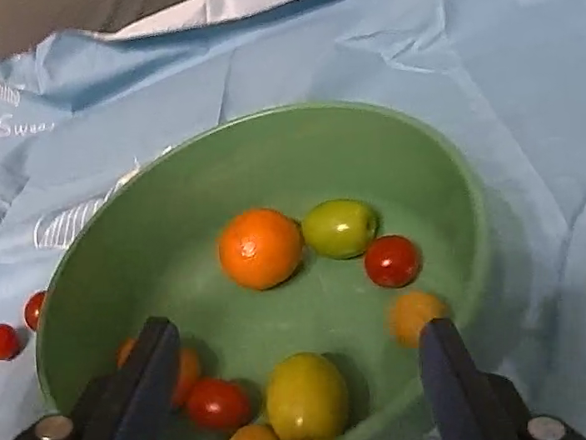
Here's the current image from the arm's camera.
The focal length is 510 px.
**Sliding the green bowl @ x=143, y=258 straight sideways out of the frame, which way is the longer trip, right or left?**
Right.

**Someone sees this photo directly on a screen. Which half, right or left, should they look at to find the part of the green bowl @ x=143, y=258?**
Left.

